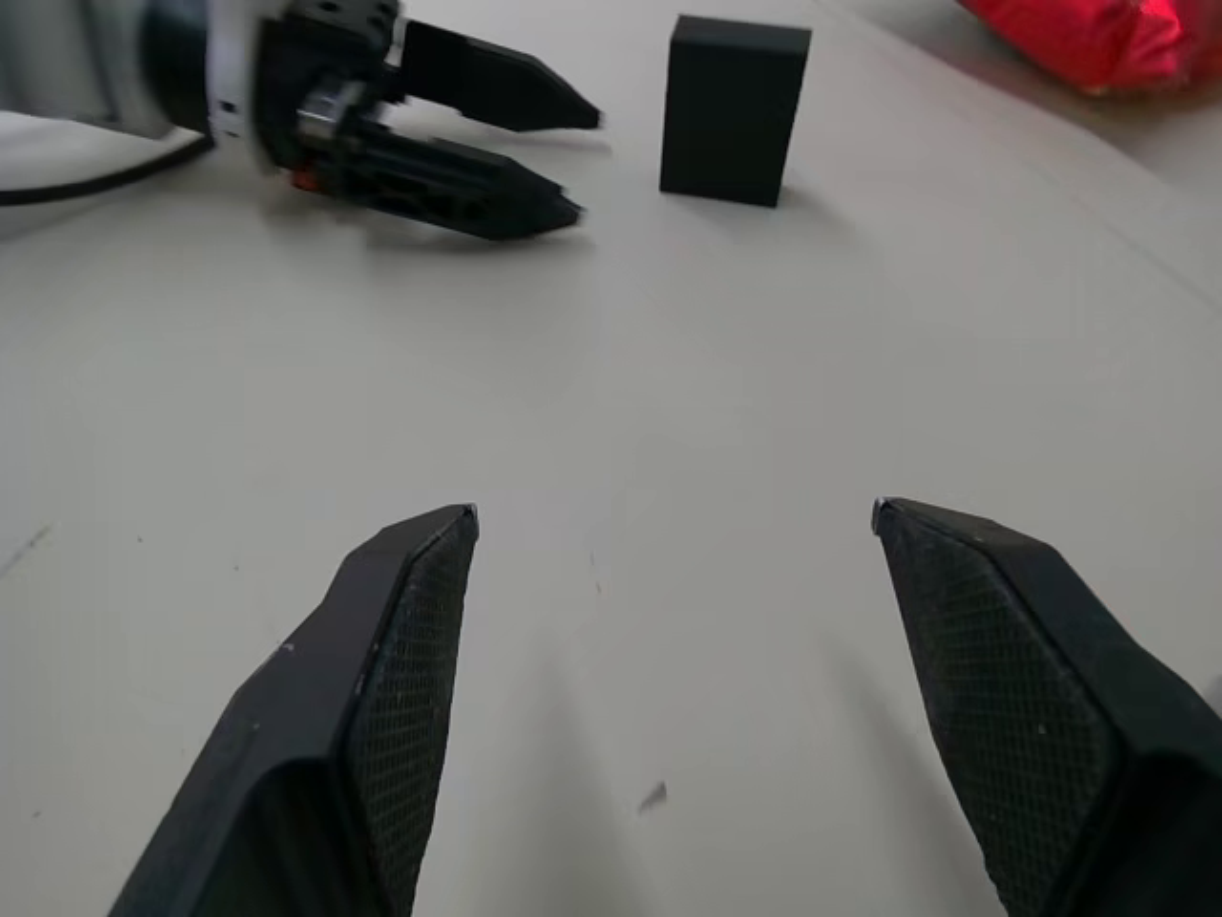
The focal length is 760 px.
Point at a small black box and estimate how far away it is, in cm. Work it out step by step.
Pixel: (736, 71)
Edges: (667, 100), (794, 118)
Apparent size = √((794 − 667)² + (118 − 100)²) = 128 px
Actual size ≈ 4.4 cm
Distance = focal length × actual size ÷ apparent size = 760 × 4.4 ÷ 128 = 26.1 cm
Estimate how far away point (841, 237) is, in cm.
27.3
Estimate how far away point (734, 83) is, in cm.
24.9
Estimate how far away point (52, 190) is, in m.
0.263
